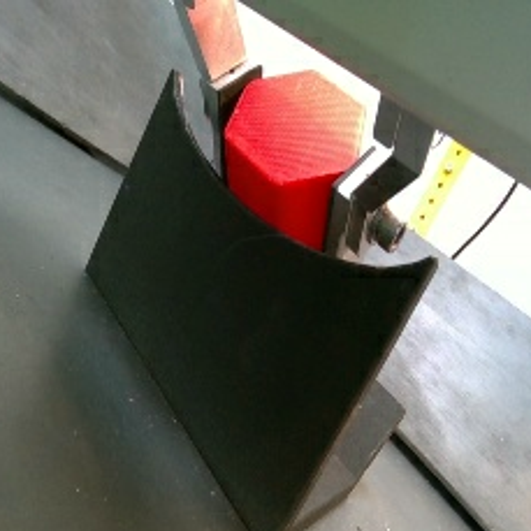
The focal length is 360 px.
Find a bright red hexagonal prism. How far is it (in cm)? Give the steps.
Position in the image: (291, 137)
Opposite edges: (227, 126), (341, 171)
Apparent span = sqrt((341 - 227)^2 + (171 - 126)^2) = 123 px
Actual span: about 4.1 cm
Depth = focal length * actual span / apparent span = 360 * 4.1 / 123 = 12.0 cm
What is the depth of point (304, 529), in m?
0.121
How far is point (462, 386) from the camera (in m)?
0.319
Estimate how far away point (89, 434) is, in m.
0.090
